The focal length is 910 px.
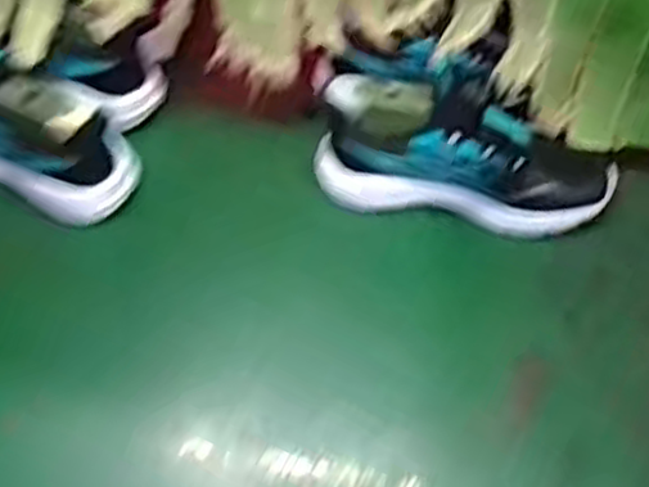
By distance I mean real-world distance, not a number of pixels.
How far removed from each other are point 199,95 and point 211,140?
0.157ft

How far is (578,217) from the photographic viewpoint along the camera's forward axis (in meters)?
0.80

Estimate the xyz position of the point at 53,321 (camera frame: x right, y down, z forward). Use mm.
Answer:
(-230, 66, 777)

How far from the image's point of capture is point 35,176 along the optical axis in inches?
31.82

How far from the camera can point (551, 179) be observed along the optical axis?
78.6 cm

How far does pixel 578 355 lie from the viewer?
2.474 feet

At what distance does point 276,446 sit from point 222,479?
0.05 meters

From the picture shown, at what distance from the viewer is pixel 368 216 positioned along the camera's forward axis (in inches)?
33.68

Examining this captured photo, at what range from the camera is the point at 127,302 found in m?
0.79

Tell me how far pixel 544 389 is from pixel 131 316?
0.35 metres

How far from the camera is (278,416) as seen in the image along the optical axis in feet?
2.43

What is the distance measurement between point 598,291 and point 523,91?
0.603ft

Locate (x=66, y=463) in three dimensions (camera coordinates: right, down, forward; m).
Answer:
(-0.203, 0.173, 0.725)

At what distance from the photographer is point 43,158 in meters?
0.80

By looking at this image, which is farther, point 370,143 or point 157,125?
point 157,125

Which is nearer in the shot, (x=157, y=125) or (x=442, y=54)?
(x=442, y=54)

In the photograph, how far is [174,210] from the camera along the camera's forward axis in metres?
0.84

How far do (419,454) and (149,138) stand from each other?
1.282 feet

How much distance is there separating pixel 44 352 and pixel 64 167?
0.533 ft

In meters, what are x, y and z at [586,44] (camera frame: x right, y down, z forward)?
(0.219, -0.167, 0.754)
